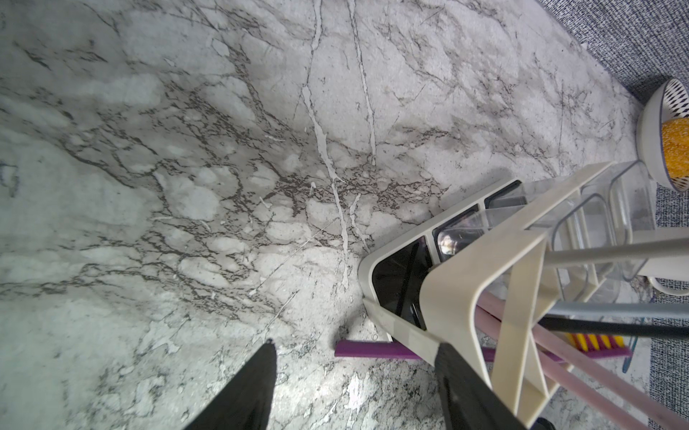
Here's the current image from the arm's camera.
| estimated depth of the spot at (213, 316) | 15.8 cm |
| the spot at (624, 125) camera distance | 43.5 cm |
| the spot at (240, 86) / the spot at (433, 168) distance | 17.9 cm |
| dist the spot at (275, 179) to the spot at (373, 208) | 8.4 cm |
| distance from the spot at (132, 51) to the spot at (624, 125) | 69.1 cm |
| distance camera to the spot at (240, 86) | 16.8 cm |
